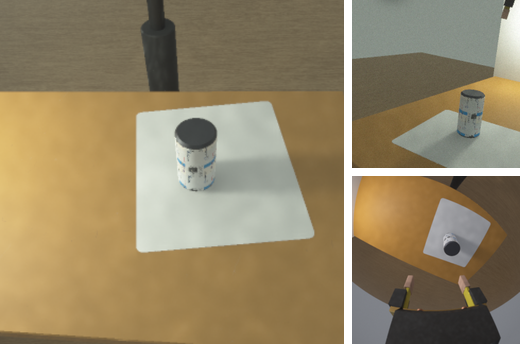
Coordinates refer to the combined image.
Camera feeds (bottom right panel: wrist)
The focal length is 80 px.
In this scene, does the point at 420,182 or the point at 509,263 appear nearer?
the point at 420,182

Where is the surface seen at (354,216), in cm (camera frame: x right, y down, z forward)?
(-60.2, -33.0, 31.1)

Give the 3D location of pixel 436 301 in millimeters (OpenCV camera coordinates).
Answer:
(46, 1336, 2347)

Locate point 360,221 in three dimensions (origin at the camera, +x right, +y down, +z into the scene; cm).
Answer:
(-53.0, -27.9, 34.0)

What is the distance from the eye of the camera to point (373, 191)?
9.36 inches

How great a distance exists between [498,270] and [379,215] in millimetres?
2163

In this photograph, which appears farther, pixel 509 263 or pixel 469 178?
pixel 509 263

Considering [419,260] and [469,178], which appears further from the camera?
[469,178]

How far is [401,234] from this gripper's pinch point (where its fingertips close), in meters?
0.391

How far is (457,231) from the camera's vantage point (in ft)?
1.249

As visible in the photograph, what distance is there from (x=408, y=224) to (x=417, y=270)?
1.299 metres

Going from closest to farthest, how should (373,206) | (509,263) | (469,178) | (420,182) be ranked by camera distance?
(420,182) < (373,206) < (469,178) < (509,263)

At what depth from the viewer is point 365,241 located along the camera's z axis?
0.434 meters

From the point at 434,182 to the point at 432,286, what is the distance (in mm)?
1901

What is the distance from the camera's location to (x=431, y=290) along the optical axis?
1.977m

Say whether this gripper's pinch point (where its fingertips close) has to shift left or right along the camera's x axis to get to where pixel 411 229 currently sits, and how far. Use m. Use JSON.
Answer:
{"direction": "left", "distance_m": 0.126}

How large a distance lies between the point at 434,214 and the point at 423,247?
19.4cm

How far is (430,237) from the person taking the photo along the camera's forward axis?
16.13 inches

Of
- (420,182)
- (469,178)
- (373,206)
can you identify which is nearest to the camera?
(420,182)

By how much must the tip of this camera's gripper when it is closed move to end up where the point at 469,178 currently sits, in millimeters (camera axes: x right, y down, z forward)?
(481, -1113, 507)

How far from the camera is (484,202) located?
2.622 ft

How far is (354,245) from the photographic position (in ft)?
4.367

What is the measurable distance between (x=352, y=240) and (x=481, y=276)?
3.338 metres

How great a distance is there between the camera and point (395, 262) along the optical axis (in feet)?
5.013

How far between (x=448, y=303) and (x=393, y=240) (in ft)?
8.582

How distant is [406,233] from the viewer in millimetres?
402
